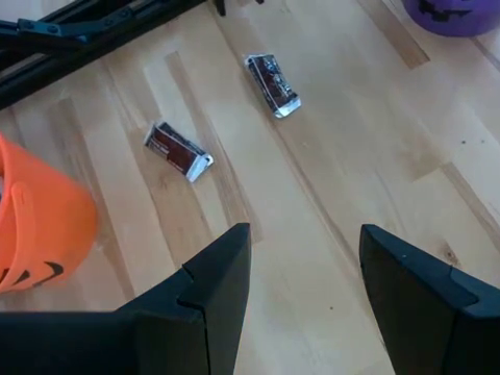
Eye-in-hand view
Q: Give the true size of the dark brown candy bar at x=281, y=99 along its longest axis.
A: I'd guess 7.0 cm.
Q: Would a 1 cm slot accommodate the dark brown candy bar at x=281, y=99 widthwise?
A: No.
